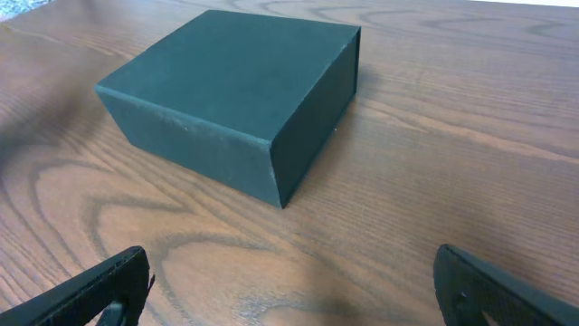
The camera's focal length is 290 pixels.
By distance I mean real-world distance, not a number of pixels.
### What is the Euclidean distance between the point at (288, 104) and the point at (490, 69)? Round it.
roughly 29 cm

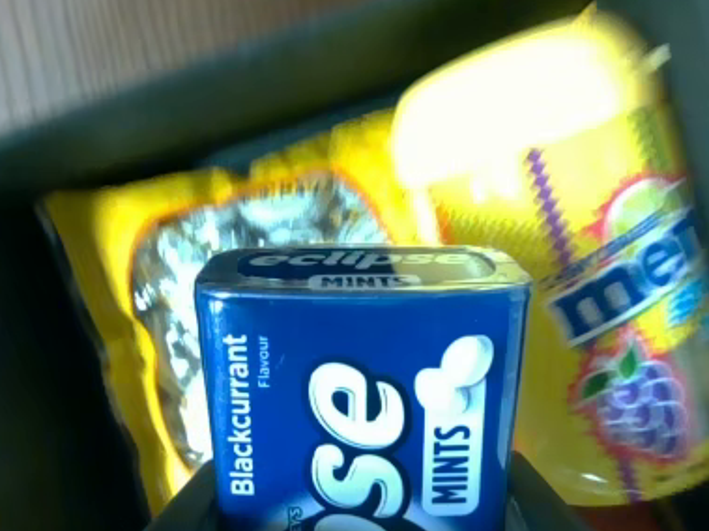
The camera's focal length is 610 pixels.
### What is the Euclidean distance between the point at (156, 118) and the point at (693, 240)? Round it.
roughly 12 cm

